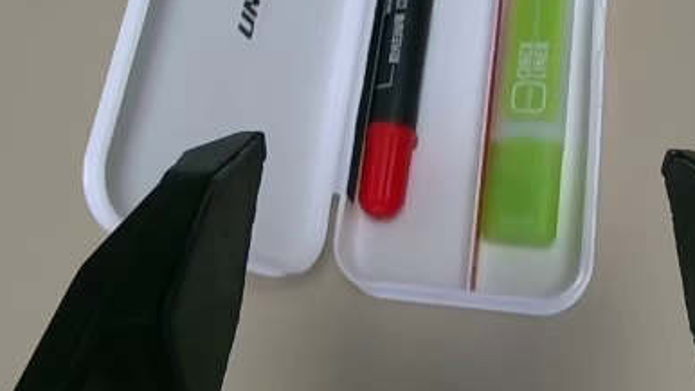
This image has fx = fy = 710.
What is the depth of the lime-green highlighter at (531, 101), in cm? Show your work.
Actual span ≈ 2.5 cm
Endpoints: (494, 98), (566, 105)
Apparent span = √((566 - 494)² + (105 - 98)²) = 72 px
Depth = focal length × actual span / apparent span = 710 × 2.5 / 72 = 24.7 cm
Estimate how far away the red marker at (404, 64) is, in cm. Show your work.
Actual span ≈ 1.6 cm
Endpoints: (376, 61), (421, 66)
Apparent span = √((421 - 376)² + (66 - 61)²) = 45 px
Depth = focal length × actual span / apparent span = 710 × 1.6 / 45 = 25.2 cm
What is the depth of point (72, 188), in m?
0.29
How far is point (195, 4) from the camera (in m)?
0.22
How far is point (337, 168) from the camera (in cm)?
25.3
